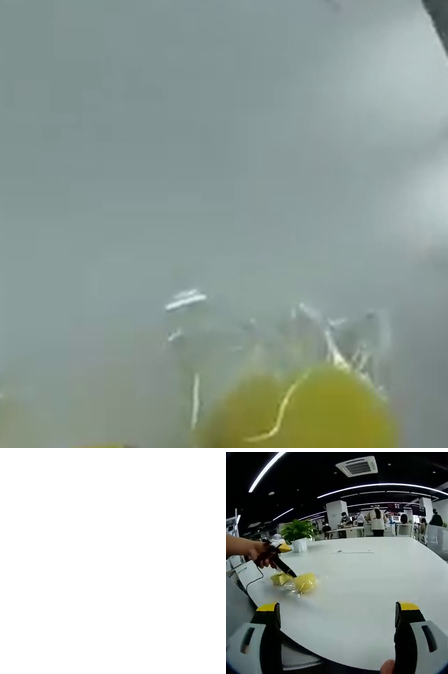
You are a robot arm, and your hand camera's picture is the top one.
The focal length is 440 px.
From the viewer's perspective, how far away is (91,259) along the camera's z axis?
16.0 cm

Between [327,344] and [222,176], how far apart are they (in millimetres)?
106

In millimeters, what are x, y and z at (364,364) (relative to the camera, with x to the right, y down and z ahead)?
(81, 85, 242)

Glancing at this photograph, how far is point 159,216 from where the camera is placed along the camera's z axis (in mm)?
188

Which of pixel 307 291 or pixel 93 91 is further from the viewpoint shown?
pixel 307 291

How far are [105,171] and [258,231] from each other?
3.41 inches

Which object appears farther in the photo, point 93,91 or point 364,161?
point 364,161

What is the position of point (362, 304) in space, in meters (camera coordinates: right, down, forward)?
(0.087, 0.052, 0.262)

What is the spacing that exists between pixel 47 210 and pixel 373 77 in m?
0.364

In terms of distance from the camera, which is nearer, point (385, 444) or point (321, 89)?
point (385, 444)

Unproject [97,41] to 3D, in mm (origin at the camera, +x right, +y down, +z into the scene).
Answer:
(-68, -85, 193)

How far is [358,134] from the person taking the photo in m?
0.341

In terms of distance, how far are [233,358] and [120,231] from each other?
0.072 meters

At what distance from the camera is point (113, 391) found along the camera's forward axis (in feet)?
0.478

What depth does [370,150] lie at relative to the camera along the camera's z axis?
34.6 centimetres

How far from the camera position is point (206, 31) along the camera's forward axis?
0.251m

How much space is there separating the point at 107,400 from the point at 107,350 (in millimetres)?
17

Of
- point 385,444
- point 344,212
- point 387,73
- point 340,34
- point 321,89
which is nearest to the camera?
point 385,444

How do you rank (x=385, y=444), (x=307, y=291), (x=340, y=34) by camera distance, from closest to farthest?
(x=385, y=444)
(x=307, y=291)
(x=340, y=34)

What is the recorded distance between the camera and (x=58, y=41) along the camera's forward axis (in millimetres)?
178

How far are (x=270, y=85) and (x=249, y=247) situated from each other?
120 mm

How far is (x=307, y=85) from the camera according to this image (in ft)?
1.021

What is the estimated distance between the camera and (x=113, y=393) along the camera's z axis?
0.476 ft
